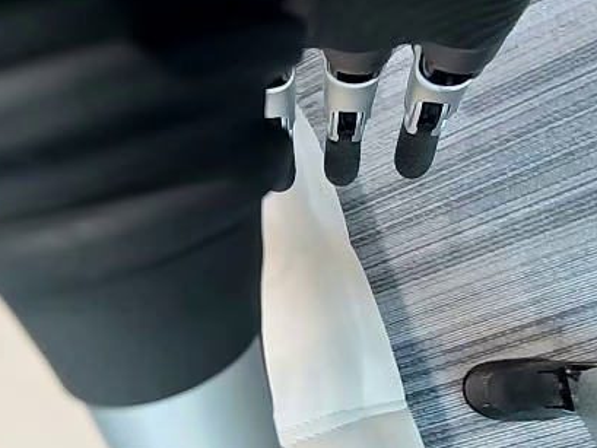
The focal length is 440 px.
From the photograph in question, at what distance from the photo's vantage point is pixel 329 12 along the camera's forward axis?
0.243ft

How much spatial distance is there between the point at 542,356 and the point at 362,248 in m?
0.257

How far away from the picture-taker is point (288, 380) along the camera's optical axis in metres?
0.288

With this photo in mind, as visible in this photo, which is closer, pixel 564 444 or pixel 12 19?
pixel 12 19

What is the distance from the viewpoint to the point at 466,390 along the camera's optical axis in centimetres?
53.4

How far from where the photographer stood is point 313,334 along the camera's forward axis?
32.9 cm

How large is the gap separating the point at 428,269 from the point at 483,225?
0.092 meters

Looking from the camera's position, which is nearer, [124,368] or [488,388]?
[124,368]

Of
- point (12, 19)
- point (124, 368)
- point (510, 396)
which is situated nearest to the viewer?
point (12, 19)

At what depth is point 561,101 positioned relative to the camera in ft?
1.870

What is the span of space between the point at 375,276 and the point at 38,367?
1.415 ft

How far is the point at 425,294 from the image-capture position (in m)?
0.583

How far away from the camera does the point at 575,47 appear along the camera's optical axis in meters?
0.576

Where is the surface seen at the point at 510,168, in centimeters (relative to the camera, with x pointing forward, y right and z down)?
(57.6, 28.1, -7.3)

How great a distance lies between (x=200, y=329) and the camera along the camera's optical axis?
0.211 ft

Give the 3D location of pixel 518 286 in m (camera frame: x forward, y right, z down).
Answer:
(0.547, 0.277, 0.079)

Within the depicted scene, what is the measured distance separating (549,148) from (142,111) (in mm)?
625

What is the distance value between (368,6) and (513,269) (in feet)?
1.812

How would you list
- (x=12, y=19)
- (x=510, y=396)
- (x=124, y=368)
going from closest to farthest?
1. (x=12, y=19)
2. (x=124, y=368)
3. (x=510, y=396)

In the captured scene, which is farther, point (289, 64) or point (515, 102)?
point (515, 102)

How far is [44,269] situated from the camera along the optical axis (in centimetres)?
5.3

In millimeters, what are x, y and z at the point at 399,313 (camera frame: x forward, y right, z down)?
(590, 136, 120)
